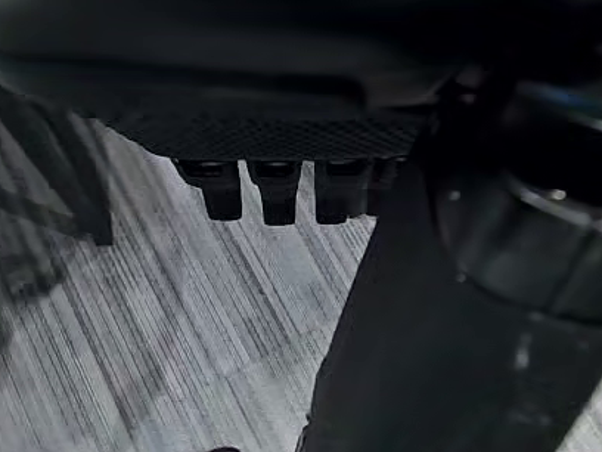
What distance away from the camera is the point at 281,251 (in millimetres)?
672

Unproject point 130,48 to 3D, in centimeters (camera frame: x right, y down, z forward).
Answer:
(-1.9, -1.9, 5.2)

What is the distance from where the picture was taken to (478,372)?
5.0cm

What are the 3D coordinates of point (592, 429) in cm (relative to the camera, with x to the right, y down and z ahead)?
(43.5, 30.2, 63.1)

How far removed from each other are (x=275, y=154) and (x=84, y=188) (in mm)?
656

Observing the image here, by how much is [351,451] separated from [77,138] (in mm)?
734

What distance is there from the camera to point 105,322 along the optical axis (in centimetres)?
60.1

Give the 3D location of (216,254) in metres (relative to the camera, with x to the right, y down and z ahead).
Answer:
(-0.123, 0.044, 0.656)

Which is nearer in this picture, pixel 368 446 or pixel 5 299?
pixel 368 446

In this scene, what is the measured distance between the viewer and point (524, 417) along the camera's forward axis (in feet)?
0.167

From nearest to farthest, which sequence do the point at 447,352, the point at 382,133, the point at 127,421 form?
the point at 447,352 → the point at 382,133 → the point at 127,421

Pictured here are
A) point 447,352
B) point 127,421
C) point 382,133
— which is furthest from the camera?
point 127,421

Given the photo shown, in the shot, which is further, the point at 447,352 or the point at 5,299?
the point at 5,299

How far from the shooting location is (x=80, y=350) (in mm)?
585

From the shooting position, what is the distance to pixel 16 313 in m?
0.593

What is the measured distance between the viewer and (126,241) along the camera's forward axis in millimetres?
645

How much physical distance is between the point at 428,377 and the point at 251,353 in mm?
586

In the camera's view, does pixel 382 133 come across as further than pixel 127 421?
No

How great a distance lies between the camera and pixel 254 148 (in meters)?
0.083

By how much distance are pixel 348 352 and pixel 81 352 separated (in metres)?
0.621

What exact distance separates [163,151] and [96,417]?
0.592 meters

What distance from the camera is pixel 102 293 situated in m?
0.615
